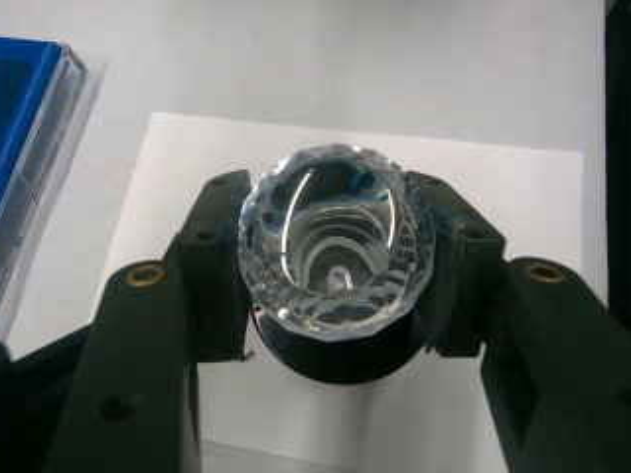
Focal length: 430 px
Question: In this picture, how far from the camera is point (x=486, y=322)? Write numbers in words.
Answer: nine centimetres

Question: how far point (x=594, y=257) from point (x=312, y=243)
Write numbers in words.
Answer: nine centimetres

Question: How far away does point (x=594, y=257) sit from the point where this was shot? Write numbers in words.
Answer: thirteen centimetres

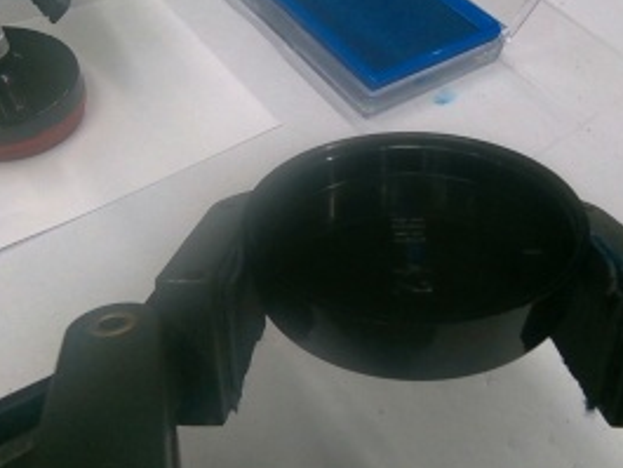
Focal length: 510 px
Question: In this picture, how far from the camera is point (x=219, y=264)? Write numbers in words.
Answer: eight centimetres

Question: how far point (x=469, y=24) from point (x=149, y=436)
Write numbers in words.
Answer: twenty-three centimetres

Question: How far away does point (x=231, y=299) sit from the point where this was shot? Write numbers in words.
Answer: eight centimetres

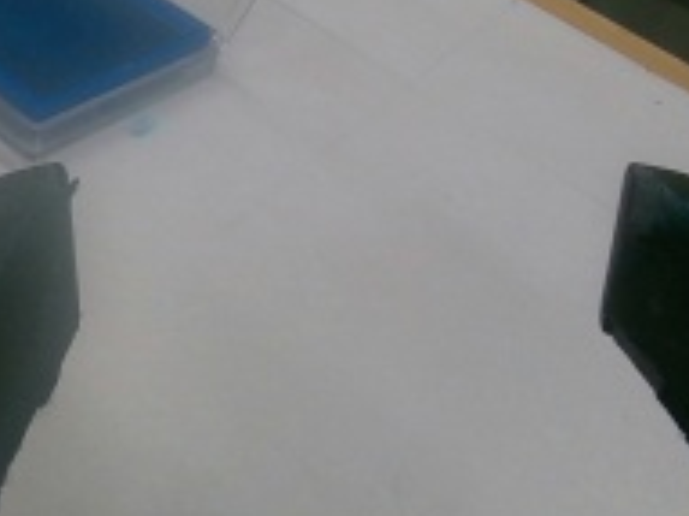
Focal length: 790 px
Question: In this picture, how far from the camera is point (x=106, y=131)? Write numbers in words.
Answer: twenty-four centimetres

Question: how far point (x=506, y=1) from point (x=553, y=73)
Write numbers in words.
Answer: seven centimetres

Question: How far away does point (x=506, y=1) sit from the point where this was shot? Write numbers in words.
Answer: forty-two centimetres

